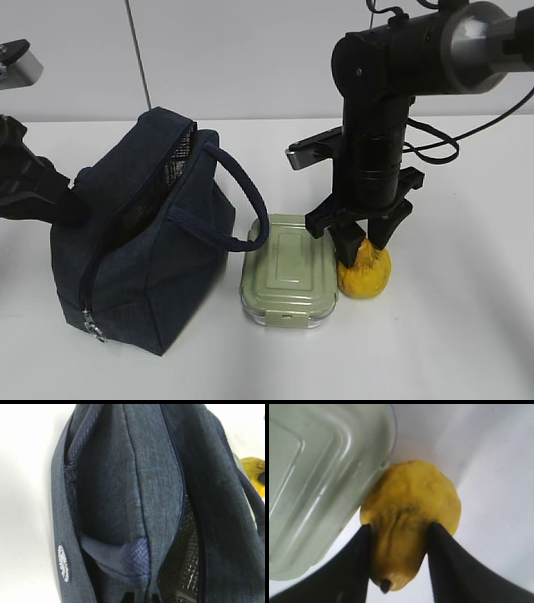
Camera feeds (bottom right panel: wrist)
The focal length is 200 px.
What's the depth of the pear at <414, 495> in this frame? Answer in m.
The pear at <414, 495> sits about 0.113 metres away.
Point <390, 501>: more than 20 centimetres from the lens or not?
no
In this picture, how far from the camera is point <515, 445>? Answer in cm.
Roughly 15.7 centimetres from the viewpoint.
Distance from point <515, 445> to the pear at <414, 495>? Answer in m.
Roughly 0.100 metres.
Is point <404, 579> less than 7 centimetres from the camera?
no
